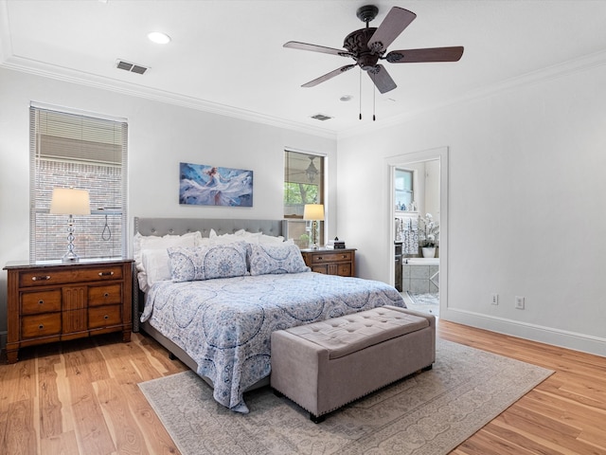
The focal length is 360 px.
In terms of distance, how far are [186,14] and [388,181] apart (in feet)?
11.4

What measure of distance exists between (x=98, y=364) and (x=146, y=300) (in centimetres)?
72

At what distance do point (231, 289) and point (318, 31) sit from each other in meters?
2.23

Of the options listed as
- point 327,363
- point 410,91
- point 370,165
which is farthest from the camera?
point 370,165

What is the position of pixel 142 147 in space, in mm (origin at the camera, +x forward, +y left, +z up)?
(4090, 1843, 919)

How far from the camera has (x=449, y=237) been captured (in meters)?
4.41

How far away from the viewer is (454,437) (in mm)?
1995

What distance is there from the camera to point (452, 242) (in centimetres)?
439

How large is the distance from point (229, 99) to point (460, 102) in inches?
110

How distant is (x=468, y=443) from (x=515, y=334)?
2.30 meters

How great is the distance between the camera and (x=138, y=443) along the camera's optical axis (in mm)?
1939

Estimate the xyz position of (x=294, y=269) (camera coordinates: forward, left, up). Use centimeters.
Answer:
(408, 9, -48)

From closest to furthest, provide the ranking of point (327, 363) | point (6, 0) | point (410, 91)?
point (327, 363)
point (6, 0)
point (410, 91)

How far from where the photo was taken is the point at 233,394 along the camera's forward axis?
7.24ft

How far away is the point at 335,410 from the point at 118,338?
257 centimetres

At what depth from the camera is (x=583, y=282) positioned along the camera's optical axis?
3.35 meters

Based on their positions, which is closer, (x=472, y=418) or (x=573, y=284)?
(x=472, y=418)

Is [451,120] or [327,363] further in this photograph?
[451,120]

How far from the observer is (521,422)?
2.17 m

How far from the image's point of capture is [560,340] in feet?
11.5

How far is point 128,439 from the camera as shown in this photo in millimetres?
1972

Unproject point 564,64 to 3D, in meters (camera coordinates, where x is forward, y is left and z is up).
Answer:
(3.38, -2.49, 1.54)

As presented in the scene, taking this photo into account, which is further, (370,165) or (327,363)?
(370,165)
